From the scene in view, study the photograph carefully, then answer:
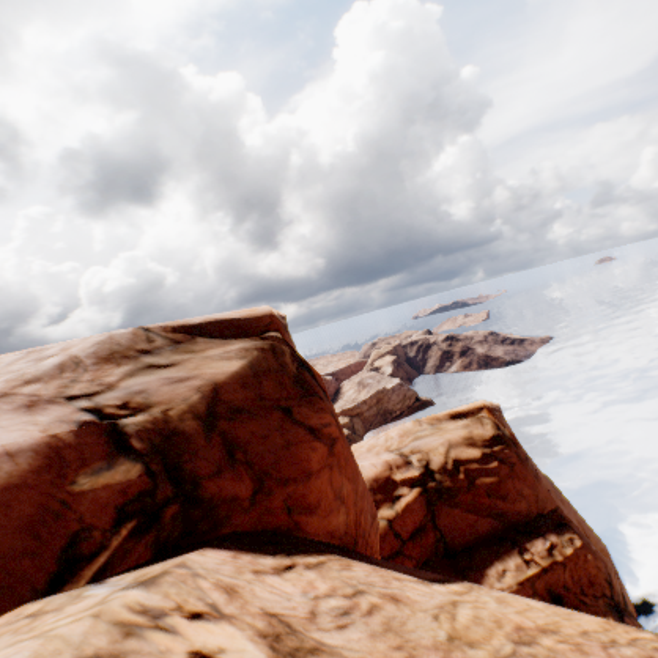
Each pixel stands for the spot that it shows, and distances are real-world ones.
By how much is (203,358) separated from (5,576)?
5.46 metres

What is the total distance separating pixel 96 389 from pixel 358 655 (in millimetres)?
6276

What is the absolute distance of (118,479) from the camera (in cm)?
719

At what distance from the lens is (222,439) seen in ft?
28.8

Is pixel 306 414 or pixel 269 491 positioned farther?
pixel 306 414

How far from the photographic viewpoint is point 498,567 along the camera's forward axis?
2022 centimetres

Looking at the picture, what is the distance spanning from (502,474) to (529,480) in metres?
1.81

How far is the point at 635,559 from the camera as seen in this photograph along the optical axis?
4028 cm

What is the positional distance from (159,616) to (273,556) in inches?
101

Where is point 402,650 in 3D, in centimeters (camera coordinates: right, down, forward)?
(82, 351, 542)

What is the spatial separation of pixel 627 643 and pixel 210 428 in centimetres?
710

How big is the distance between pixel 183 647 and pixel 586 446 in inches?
2758

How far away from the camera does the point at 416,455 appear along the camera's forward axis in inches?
969

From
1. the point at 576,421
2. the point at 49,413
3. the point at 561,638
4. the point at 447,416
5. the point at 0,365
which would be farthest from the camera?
the point at 576,421

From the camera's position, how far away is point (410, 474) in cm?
2321

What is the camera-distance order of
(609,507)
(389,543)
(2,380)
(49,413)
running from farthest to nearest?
(609,507)
(389,543)
(2,380)
(49,413)

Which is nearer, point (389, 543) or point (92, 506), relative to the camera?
point (92, 506)

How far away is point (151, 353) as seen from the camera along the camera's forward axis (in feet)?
34.6

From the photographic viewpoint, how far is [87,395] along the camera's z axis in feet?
29.3

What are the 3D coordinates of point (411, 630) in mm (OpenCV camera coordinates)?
(1000, 3581, 5899)

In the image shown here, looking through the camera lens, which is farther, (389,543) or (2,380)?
(389,543)

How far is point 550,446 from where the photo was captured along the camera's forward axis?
67099mm

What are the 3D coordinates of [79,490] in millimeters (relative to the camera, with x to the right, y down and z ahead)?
(-3176, 2100, 6811)
